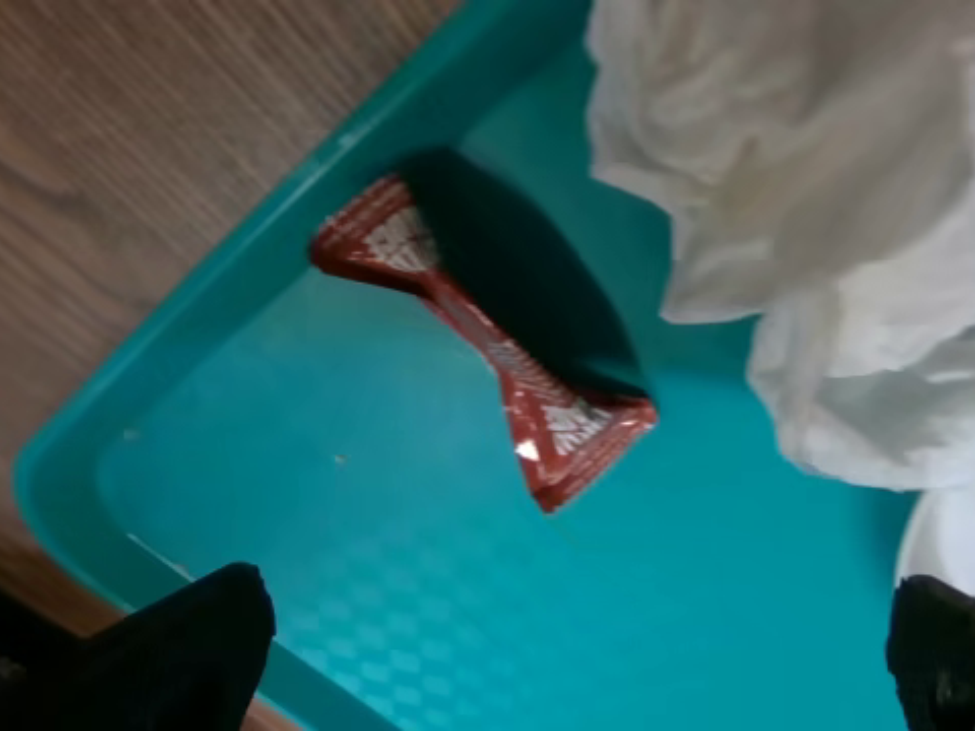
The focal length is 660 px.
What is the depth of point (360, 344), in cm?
17.2
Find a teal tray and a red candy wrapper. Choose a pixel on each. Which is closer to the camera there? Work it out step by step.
Teal tray: pixel (675, 608), depth ≈ 20.9 cm
Red candy wrapper: pixel (575, 429), depth ≈ 15.1 cm
Comparison: 15.1 < 20.9
Closer: red candy wrapper
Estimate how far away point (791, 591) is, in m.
0.197
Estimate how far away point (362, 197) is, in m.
0.132
